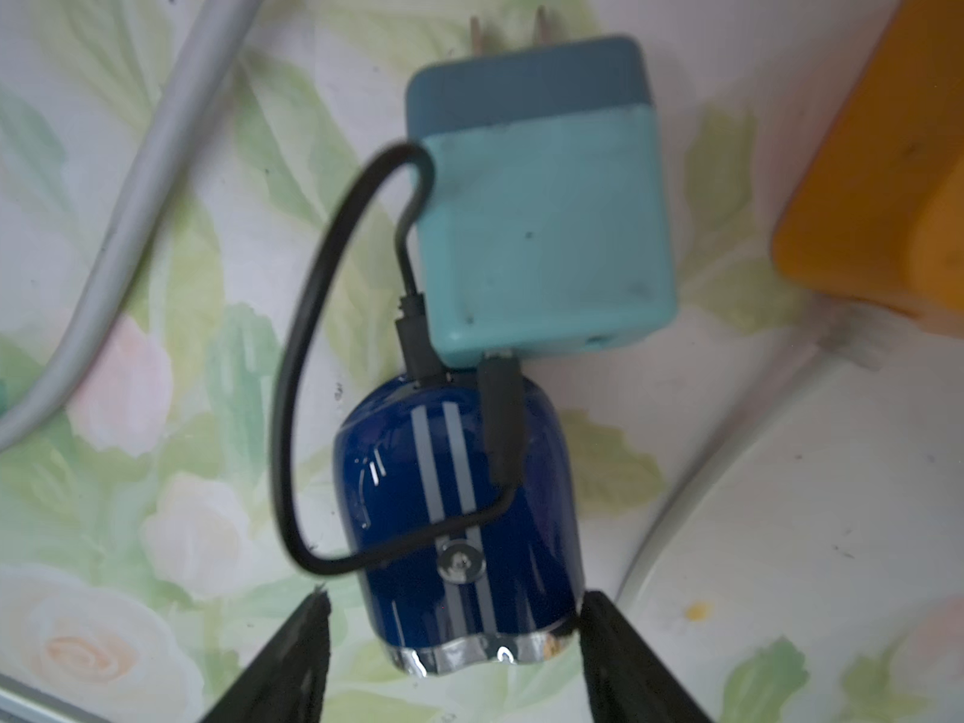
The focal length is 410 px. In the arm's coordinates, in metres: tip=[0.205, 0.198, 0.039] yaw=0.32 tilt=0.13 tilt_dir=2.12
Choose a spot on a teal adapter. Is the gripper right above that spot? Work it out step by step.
Teal adapter: at (543, 229)
Going straight down, the gripper lands at: (456, 609)
Gap right in the picture ~ 0.014 m
Gap up in the picture ~ 0.078 m
Picture right, in the arm's axes = (cos(yaw), sin(yaw)) = (cos(0.32), sin(0.32)) = (0.949, 0.315)
Picture up, in the arm's axes = (-sin(yaw), cos(yaw)) = (-0.315, 0.949)
Move = gap right * picture right + gap up * picture up = 0.014 * (0.949, 0.315) + 0.078 * (-0.315, 0.949) = (-0.011, 0.078) m
New position = tip + move = (0.205, 0.198) + (-0.011, 0.078) = (0.194, 0.276) m
Length of the move = sqrt((-0.011)**2 + 0.078**2) = 0.079 m
Lined up (within 0.02 m)? 0.079 >= 0.02, so no
